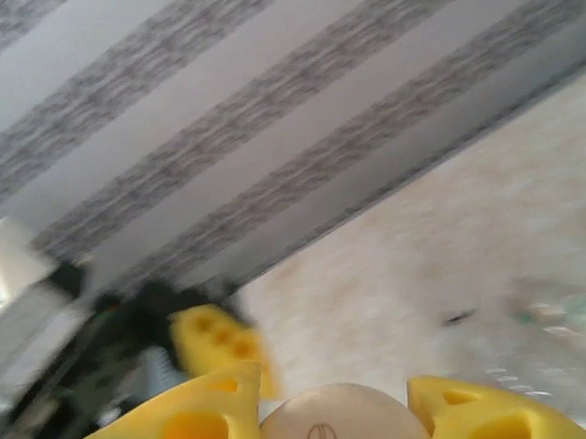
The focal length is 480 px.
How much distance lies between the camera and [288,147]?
2.280ft

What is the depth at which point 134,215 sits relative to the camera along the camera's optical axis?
2.323 feet

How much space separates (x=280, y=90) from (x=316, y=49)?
0.233 ft

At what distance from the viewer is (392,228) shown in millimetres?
649

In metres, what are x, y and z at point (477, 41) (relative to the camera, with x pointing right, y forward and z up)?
(0.260, 0.657, 0.250)

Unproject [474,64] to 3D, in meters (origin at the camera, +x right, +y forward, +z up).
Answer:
(0.263, 0.677, 0.224)

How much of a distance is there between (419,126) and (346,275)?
26.0 centimetres

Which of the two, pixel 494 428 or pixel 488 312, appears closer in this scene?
pixel 494 428

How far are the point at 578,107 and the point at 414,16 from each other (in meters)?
0.24

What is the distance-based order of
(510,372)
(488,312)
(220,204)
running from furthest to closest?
(220,204) > (488,312) > (510,372)

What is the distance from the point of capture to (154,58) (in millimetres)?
587

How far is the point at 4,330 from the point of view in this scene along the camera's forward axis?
0.16m

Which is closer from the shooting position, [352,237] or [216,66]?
[216,66]

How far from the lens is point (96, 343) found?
8.57 inches

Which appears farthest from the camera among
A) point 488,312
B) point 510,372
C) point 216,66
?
point 216,66

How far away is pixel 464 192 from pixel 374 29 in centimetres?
24.4

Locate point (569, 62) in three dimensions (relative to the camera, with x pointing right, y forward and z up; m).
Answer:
(0.421, 0.705, 0.239)

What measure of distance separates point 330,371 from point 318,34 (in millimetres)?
418

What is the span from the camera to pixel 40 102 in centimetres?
59.1

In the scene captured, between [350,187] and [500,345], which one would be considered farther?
[350,187]

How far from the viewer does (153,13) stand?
0.56 metres

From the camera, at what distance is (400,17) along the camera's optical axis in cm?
61.6

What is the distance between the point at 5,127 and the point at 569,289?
672 mm
